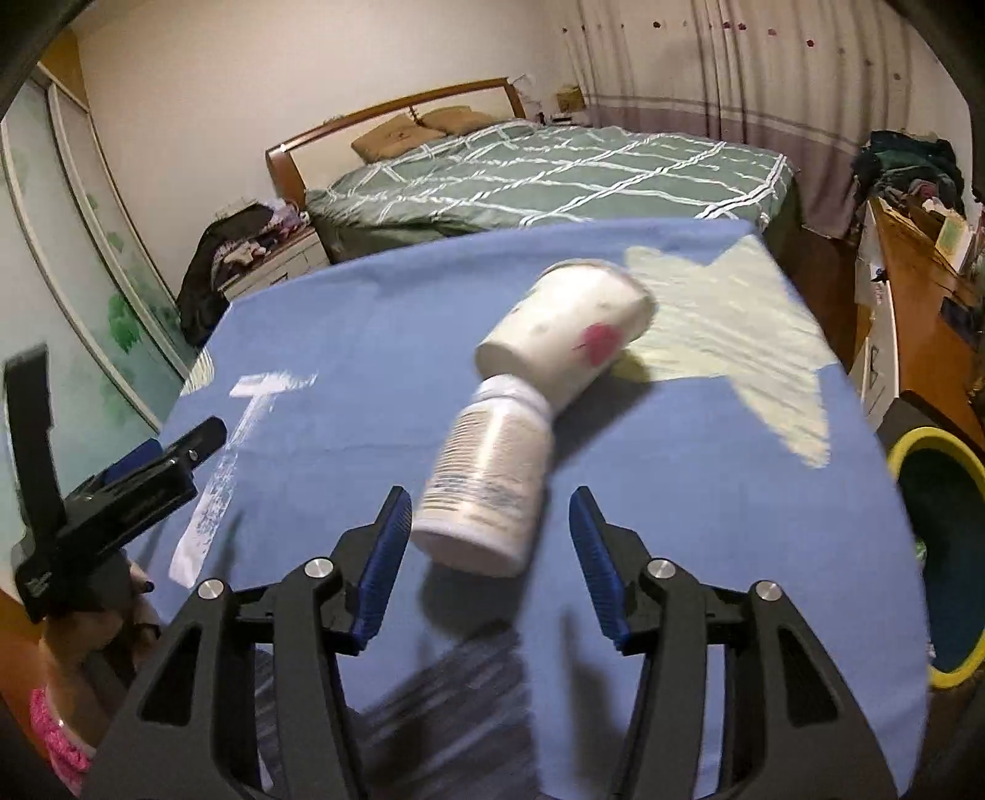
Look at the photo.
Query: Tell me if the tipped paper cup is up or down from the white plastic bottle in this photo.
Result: Up.
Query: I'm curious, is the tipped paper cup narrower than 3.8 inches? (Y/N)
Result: Y.
